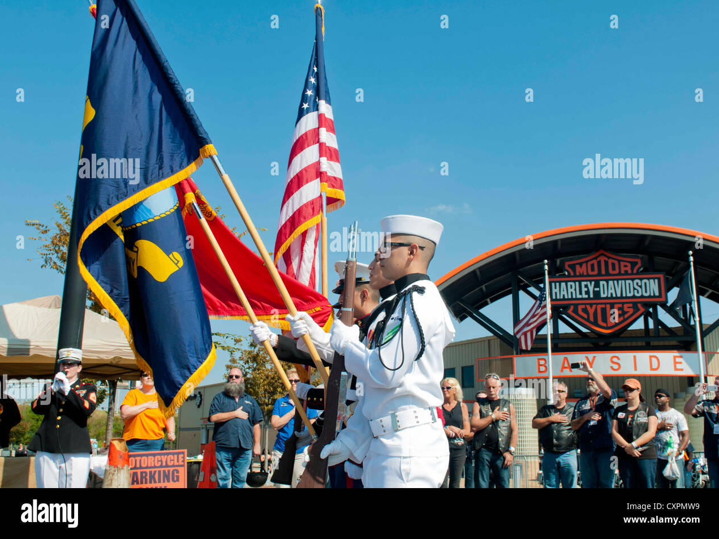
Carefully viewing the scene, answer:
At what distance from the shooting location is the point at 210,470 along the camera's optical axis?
828 centimetres

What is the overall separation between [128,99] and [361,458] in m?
3.31

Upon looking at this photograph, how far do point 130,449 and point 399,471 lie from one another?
5736 millimetres

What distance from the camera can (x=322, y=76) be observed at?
770cm

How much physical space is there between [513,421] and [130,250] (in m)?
5.73

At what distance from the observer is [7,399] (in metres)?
8.26

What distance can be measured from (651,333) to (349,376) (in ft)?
79.7

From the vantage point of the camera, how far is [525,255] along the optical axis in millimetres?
23522

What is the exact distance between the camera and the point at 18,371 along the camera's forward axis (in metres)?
10.8

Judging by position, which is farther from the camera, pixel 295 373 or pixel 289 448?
pixel 295 373

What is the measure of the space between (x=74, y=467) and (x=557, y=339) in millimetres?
20550

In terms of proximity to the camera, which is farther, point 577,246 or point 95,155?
point 577,246

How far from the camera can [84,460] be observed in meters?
6.00

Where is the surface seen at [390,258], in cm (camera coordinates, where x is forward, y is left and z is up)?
(342, -18, 6)

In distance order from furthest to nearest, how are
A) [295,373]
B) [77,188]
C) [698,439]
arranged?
[698,439] → [295,373] → [77,188]

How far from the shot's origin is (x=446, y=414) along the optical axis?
7.97 metres

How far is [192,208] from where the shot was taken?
16.7ft

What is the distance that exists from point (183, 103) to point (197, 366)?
6.66 feet

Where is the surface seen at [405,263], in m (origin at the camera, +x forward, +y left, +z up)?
(3.41, -0.26, 0.04)

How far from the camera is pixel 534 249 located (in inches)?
909

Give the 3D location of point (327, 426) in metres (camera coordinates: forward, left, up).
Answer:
(3.55, 0.19, -0.94)
